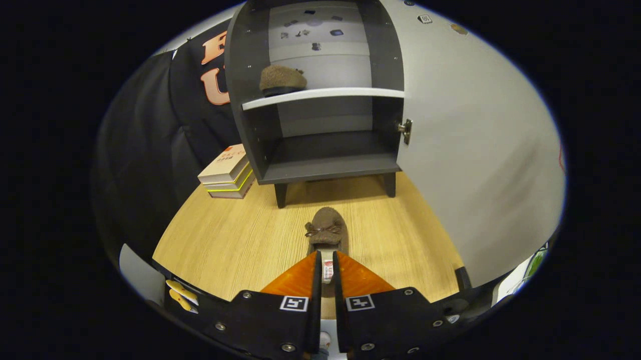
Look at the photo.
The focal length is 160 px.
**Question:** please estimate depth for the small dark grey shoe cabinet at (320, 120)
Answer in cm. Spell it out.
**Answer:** fifty-four centimetres

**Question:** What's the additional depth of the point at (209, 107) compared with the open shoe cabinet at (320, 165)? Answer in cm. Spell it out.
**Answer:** twenty-three centimetres

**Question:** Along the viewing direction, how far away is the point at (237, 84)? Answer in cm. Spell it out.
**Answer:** twenty-one centimetres

